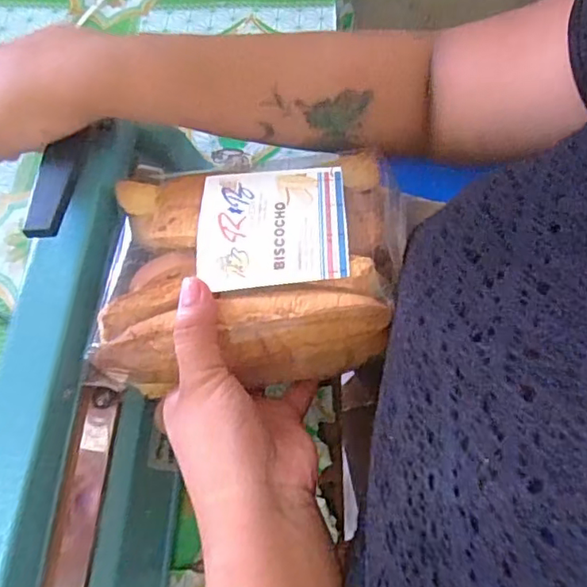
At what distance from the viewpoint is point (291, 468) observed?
10.56 inches

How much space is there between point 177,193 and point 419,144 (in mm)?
146

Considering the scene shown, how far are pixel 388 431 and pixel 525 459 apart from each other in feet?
0.280

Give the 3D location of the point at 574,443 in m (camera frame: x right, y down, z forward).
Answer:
(0.075, 0.038, 0.152)

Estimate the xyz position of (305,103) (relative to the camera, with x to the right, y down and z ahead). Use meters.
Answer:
(0.007, -0.108, 0.303)

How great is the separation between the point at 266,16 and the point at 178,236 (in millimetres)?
341

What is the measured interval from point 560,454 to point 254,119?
0.228 m

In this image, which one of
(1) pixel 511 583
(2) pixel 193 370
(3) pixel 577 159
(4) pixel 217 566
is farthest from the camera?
(2) pixel 193 370

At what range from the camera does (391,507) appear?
0.233 metres

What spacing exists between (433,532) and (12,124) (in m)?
0.275

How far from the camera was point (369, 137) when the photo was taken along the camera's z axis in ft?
1.041

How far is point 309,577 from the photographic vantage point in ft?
0.817

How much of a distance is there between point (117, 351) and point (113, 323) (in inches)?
0.59

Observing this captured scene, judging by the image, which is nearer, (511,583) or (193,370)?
(511,583)

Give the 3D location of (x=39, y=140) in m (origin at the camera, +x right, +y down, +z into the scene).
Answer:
(-0.135, -0.085, 0.309)

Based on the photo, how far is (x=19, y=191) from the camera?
1.580 feet

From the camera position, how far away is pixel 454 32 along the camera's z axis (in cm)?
30.9

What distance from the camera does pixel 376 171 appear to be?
1.052 feet

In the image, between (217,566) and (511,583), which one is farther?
(217,566)

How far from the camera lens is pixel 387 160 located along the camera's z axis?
0.322 m

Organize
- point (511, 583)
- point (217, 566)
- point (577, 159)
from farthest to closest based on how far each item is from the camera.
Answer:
point (217, 566)
point (577, 159)
point (511, 583)

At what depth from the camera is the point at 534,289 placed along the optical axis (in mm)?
188
